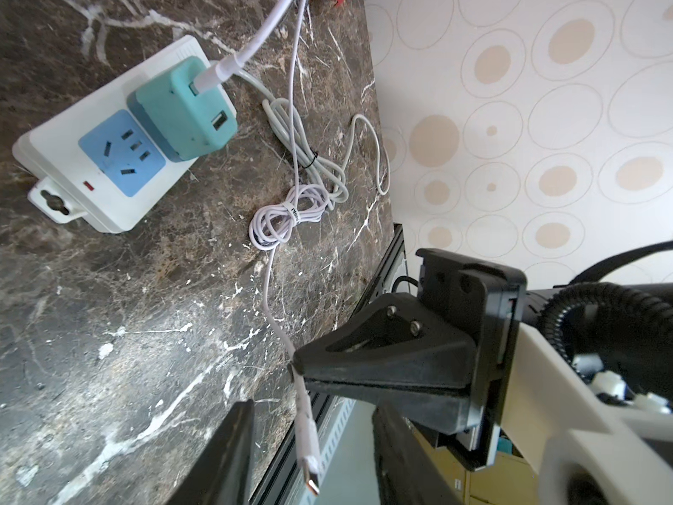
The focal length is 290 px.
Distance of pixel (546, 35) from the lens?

0.527 m

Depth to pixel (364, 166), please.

0.550 m

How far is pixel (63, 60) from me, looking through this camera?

0.148 m

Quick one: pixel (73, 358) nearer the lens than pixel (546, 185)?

Yes

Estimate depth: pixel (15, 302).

0.131 m

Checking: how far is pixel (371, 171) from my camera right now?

0.580 m

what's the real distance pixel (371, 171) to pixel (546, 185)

0.368 m

